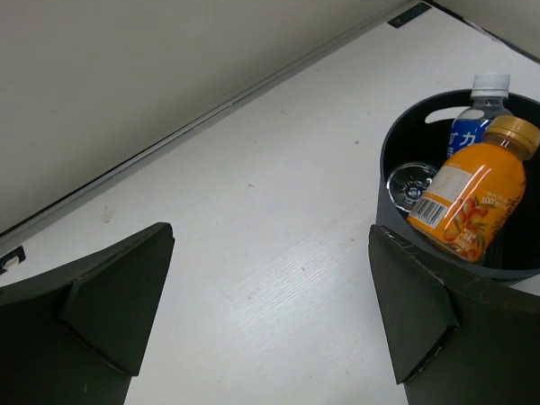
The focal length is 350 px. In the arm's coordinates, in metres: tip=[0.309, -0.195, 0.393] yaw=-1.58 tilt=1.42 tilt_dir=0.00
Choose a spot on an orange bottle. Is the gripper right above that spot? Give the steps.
Orange bottle: pixel (477, 189)
Going straight down, the gripper lands at: (306, 349)
Gap right in the picture: about 0.144 m
Gap up in the picture: about 0.077 m
Picture right, in the arm's axes = (cos(yaw), sin(yaw)) = (cos(-1.58), sin(-1.58)) = (-0.009, -1.000)
Picture up, in the arm's axes = (-sin(yaw), cos(yaw)) = (1.000, -0.009)
Move = gap right * picture right + gap up * picture up = 0.144 * (-0.009, -1.000) + 0.077 * (1.000, -0.009) = (0.076, -0.145) m
Target = tip + move = (0.309, -0.195) + (0.076, -0.145) = (0.385, -0.340) m
Distance to move = sqrt(0.076^2 + (-0.145)^2) = 0.164 m
Lined up (within 0.02 m)? 0.164 >= 0.02, so no
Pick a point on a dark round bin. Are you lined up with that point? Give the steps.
Dark round bin: pixel (538, 242)
Going straight down, the gripper lands at: (306, 349)
Gap right in the picture: about 0.243 m
Gap up in the picture: about 0.076 m
Picture right, in the arm's axes = (cos(yaw), sin(yaw)) = (cos(-1.58), sin(-1.58)) = (-0.009, -1.000)
Picture up, in the arm's axes = (-sin(yaw), cos(yaw)) = (1.000, -0.009)
Move = gap right * picture right + gap up * picture up = 0.243 * (-0.009, -1.000) + 0.076 * (1.000, -0.009) = (0.074, -0.244) m
Target = tip + move = (0.309, -0.195) + (0.074, -0.244) = (0.383, -0.439) m
Distance to move = sqrt(0.074^2 + (-0.244)^2) = 0.255 m
Lined up (within 0.02 m)? 0.255 >= 0.02, so no
